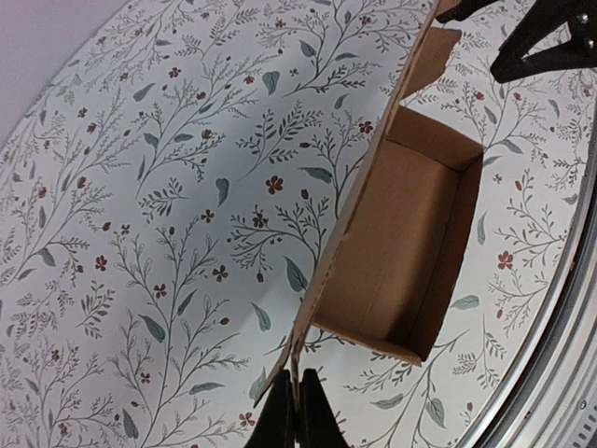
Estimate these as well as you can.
1. From the camera, how far is the point at [55, 25] (cm)? Leave out the unit.
32.7
2. Let me know the depth of the point at [304, 214]. In cm, please. Leave out the unit.
27.9
3. checking depth order, the point at [413, 237] or the point at [224, 82] nearer the camera?
point at [413, 237]
4. The point at [181, 125] is how far from the camera (cm)? Leave out the unit.
31.7
5. Need to know the nearer one: the point at [395, 391] or the point at [562, 145].
point at [395, 391]
6. how far apart the point at [395, 391] and the point at [55, 25]
In cm, please. Leave out the unit.
63.7
7. Distance, the point at [413, 237] to the point at [304, 214] (cm)? Leave out the unit.
9.7
